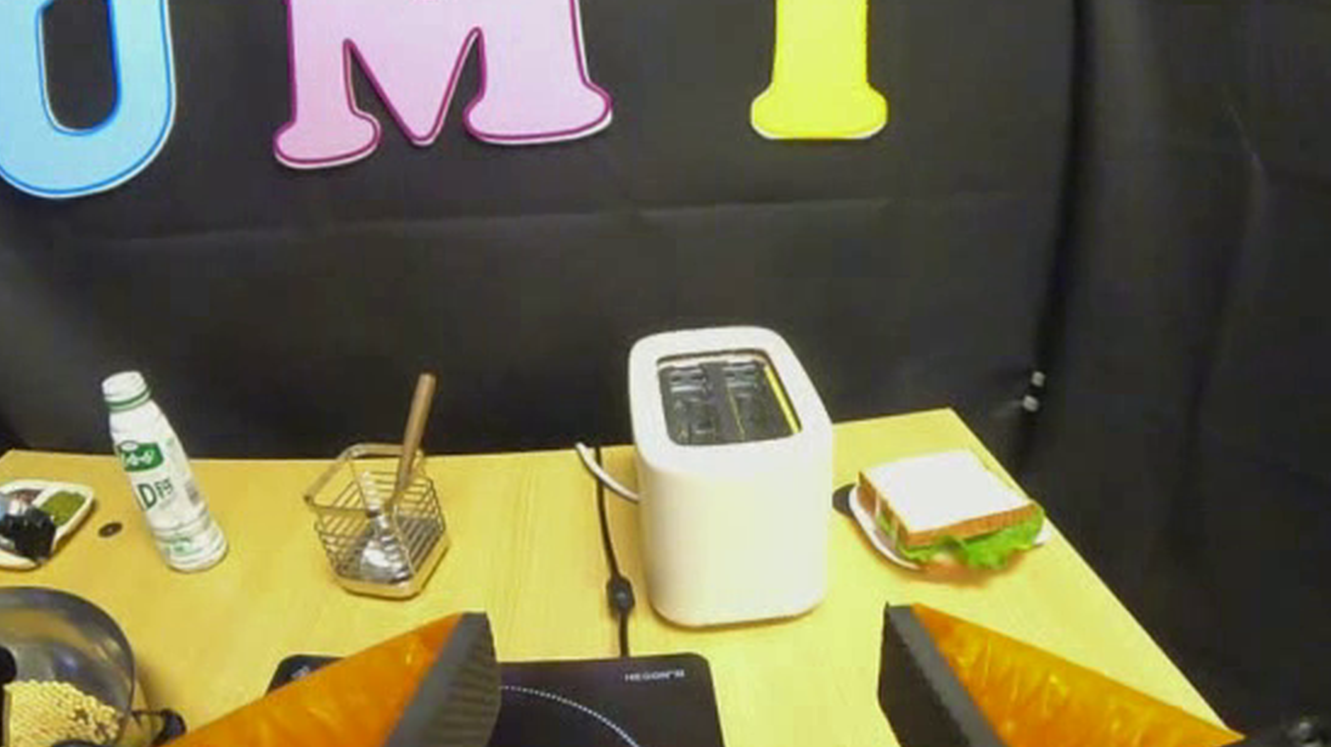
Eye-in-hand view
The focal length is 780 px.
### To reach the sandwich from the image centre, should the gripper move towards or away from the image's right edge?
towards

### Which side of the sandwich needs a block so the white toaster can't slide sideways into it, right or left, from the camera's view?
left

